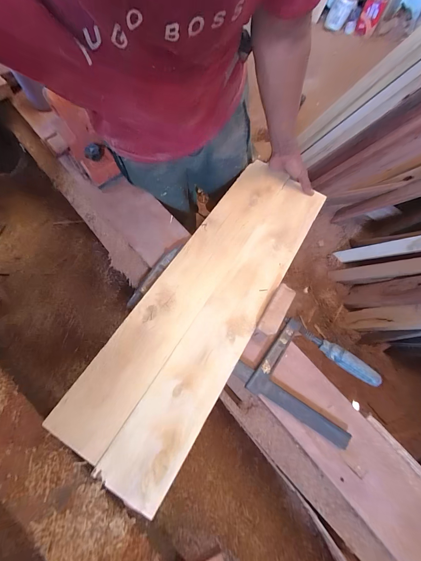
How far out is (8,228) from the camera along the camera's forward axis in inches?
39.44

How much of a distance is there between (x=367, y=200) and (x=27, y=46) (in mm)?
1616

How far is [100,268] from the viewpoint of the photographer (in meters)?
0.807

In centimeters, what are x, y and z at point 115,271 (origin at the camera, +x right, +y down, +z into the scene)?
(-30.9, -2.9, 80.4)

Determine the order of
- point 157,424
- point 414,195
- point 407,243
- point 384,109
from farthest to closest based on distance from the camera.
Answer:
point 414,195
point 407,243
point 384,109
point 157,424

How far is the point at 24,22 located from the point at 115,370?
424 mm

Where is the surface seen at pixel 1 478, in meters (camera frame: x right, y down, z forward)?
(-0.358, 0.339, 0.426)

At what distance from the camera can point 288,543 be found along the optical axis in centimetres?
64.9

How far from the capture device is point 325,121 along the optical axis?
1.085 metres

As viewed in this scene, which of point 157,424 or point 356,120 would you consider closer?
point 157,424

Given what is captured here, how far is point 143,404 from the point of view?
41.5 cm

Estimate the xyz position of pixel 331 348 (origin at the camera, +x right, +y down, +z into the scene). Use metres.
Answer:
(0.232, 0.130, 0.476)

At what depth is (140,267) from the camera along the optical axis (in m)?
0.607

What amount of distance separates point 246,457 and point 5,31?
35.49 inches

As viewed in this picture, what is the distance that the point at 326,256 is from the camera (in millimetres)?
1374

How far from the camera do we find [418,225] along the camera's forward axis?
4.244ft

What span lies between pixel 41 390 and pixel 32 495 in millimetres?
293

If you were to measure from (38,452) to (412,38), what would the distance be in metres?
1.465

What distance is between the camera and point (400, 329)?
3.309ft

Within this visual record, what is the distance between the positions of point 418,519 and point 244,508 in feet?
1.388

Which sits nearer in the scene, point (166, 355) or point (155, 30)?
point (155, 30)

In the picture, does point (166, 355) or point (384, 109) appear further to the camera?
point (384, 109)

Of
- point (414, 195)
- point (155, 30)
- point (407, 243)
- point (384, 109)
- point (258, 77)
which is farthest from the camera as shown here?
point (414, 195)
